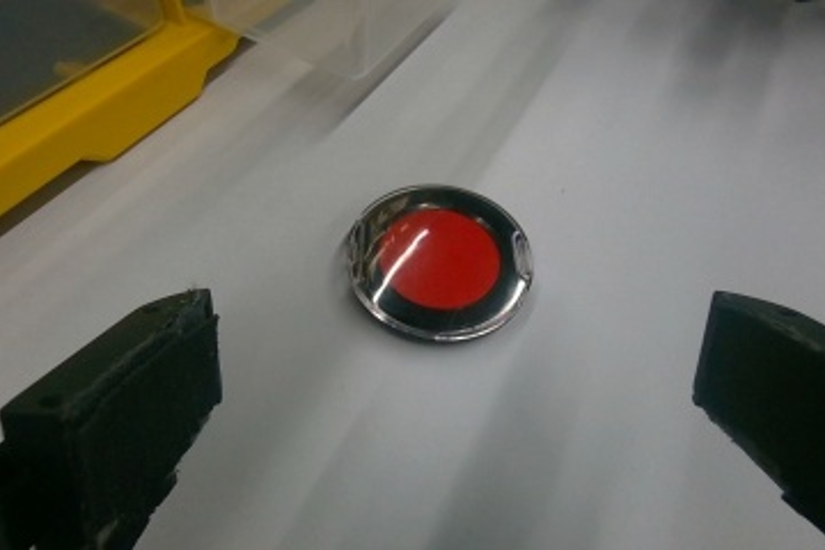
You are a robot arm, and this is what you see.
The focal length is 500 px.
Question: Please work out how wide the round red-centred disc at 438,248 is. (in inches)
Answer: 1.6 inches.

